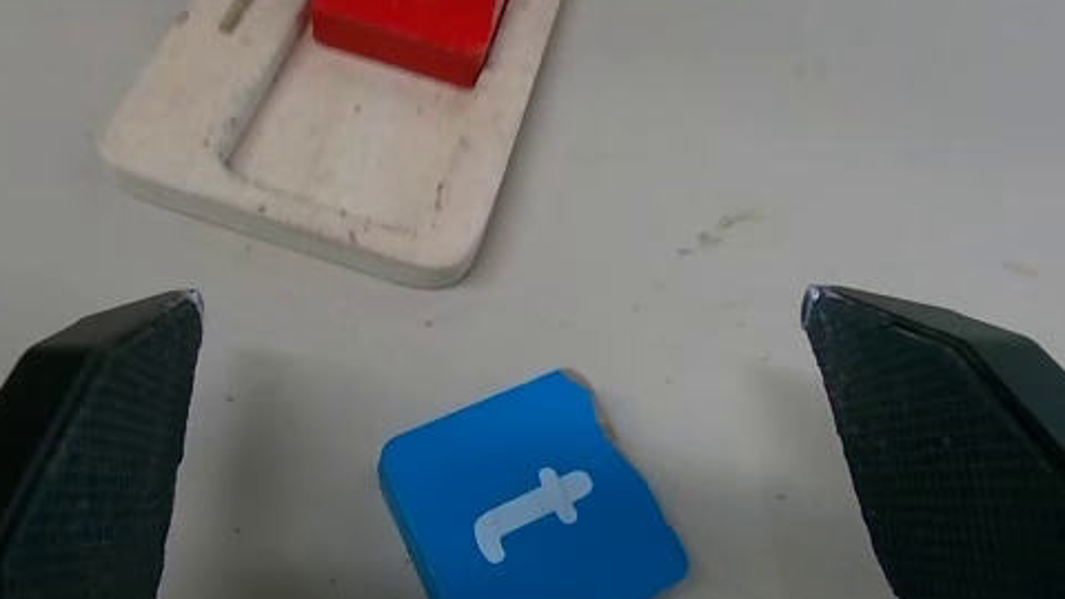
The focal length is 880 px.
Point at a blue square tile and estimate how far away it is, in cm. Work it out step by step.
Pixel: (535, 535)
Endpoints: (419, 571), (637, 474)
Size in the image = √((637 - 419)² + (571 - 474)²) = 239 px
Actual size ≈ 3.2 cm
Depth = focal length × actual size / size in the image = 880 × 3.2 / 239 = 11.8 cm
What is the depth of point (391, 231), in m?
0.137
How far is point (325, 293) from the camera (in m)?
0.136
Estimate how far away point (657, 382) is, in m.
0.133
